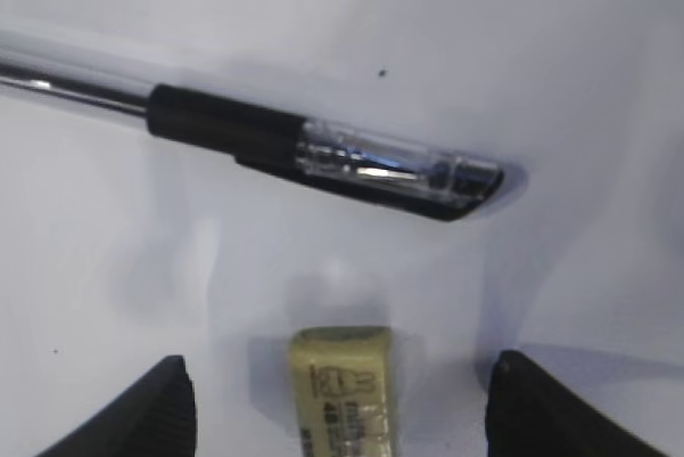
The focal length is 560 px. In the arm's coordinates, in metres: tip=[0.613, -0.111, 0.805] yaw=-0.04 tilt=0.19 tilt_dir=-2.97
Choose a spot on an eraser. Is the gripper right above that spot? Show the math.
Eraser: pixel (346, 398)
Going straight down, the gripper lands at: (336, 368)
Offset right in the image ≈ 0.003 m
Offset up in the image ≈ -0.005 m
Image right, in the arm's axes = (cos(yaw), sin(yaw)) = (cos(-0.04), sin(-0.04)) = (0.999, -0.040)
Image up, in the arm's axes = (-sin(yaw), cos(yaw)) = (0.040, 0.999)
Move = offset right * image right + offset up * image up = 0.003 * (0.999, -0.040) + (-0.005) * (0.040, 0.999) = (0.003, -0.005) m
New position = tip + move = (0.613, -0.111) + (0.003, -0.005) = (0.616, -0.116) m
Distance to move = sqrt(0.003^2 + (-0.005)^2) = 0.006 m
Lined up (within 0.02 m)? 0.006 < 0.02, so yes
